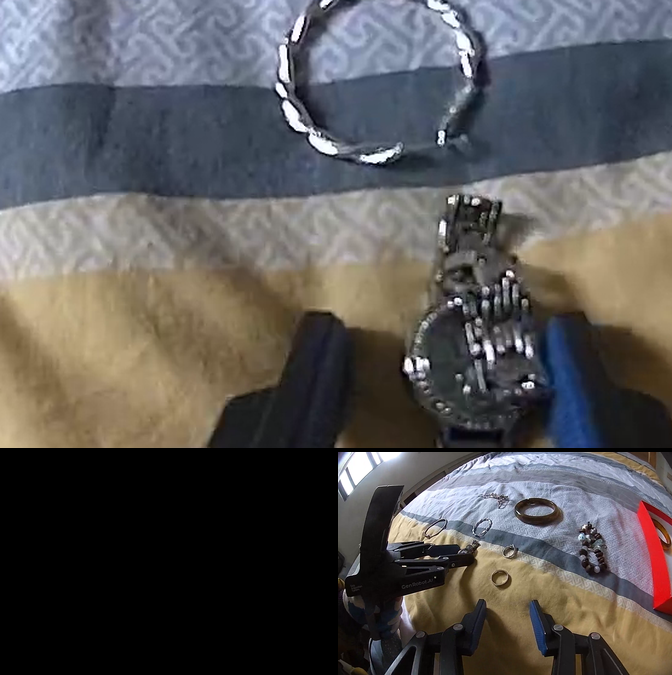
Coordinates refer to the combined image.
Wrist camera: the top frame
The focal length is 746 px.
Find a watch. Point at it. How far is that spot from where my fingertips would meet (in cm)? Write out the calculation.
Where the fingertips would meet: at (446, 332), depth ≈ 13.1 cm
Watch: at (473, 366), depth ≈ 11.2 cm
Ahead = object depth − fingertip depth = 11.2 − 13.1 = -1.9 cm
Right of the fingertips ≈ 0.4 cm
Down from the fingertips ≈ 0.1 cm
Distance = √(ahead² + right² + down²) = √((-1.9)² + 0.4² + 0.1²) = 1.9 cm
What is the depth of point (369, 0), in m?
0.149
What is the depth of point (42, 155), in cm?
12.6
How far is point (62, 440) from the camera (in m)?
0.101
